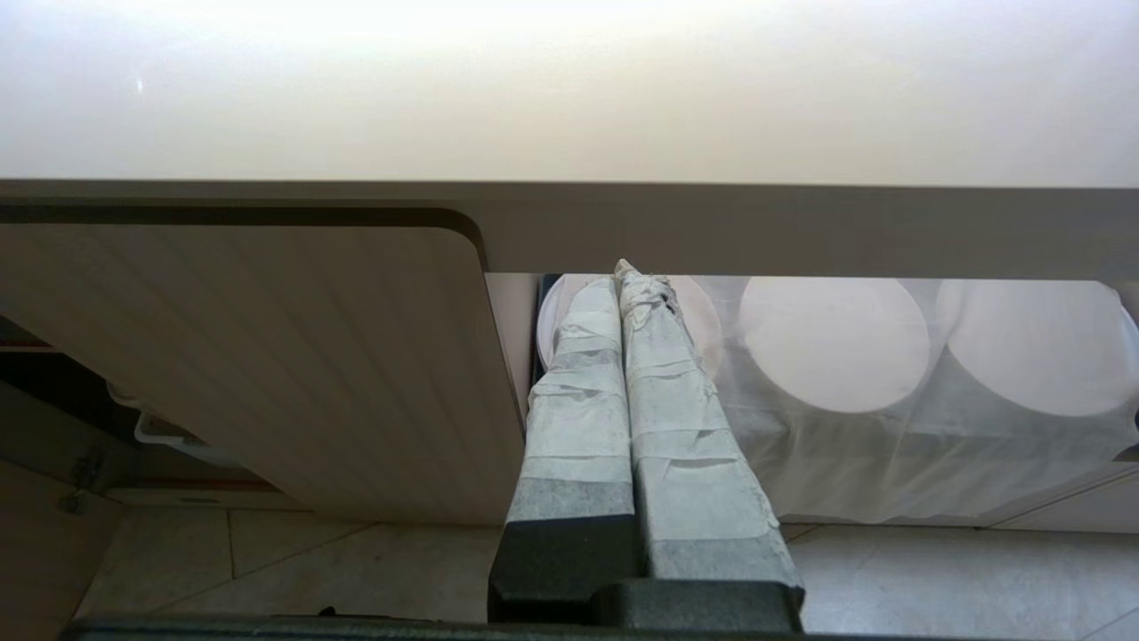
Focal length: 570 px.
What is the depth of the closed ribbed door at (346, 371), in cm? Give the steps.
Actual size ≈ 39.8 cm
Edge pixels: (78, 361), (507, 377)
Size in the image = √((507 − 78)² + (377 − 361)²) = 429 px
Depth = focal length × actual size ÷ size in the image = 570 × 39.8 ÷ 429 = 52.9 cm
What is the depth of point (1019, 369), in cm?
72.3
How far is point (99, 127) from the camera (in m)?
0.34
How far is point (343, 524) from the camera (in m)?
1.11
